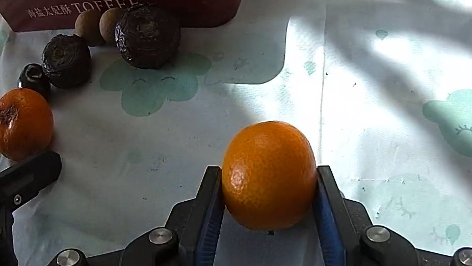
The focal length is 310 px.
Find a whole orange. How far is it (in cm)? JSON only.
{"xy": [267, 169], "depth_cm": 9.9}
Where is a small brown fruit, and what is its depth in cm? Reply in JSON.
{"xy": [86, 26], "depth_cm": 17.4}
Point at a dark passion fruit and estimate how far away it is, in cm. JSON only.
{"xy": [148, 33], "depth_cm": 15.9}
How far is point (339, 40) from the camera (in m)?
0.170
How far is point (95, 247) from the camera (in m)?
0.115
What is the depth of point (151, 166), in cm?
13.8
